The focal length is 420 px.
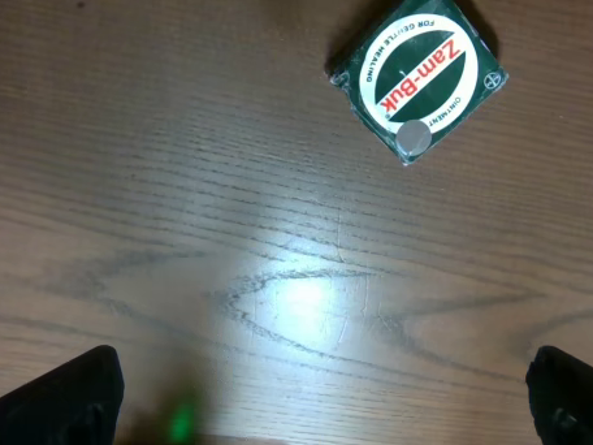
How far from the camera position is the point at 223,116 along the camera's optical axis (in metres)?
0.23

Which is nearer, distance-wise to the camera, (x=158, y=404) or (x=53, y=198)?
(x=53, y=198)

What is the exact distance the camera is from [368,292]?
27.5 centimetres

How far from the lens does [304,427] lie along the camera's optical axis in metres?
0.33

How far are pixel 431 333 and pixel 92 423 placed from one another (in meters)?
0.24

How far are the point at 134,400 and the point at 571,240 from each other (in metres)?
0.33

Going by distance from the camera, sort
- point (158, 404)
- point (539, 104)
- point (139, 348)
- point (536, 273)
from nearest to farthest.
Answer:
1. point (539, 104)
2. point (536, 273)
3. point (139, 348)
4. point (158, 404)

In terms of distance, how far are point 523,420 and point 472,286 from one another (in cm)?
14.3

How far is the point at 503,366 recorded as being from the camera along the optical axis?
0.30 meters

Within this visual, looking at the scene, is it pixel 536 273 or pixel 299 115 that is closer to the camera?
pixel 299 115

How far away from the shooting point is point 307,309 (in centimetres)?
28.2

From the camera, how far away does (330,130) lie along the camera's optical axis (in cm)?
23.1

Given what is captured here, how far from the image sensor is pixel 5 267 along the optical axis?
27.2 centimetres

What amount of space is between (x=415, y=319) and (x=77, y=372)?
0.783ft

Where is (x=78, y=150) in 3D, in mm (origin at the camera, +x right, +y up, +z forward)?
(-119, 40, 239)

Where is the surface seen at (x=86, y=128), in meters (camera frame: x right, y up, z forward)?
(-0.113, 0.051, 0.234)

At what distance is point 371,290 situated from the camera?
0.901 feet

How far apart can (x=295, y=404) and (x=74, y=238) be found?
7.61 inches

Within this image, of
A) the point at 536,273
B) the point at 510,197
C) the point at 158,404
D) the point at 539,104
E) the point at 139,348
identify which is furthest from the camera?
the point at 158,404

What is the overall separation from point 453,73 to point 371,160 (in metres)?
0.06

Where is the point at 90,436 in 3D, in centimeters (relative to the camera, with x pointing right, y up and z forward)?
(-4.1, -4.3, 8.7)

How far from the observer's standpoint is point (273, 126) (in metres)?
0.23

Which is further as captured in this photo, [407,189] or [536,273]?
[536,273]
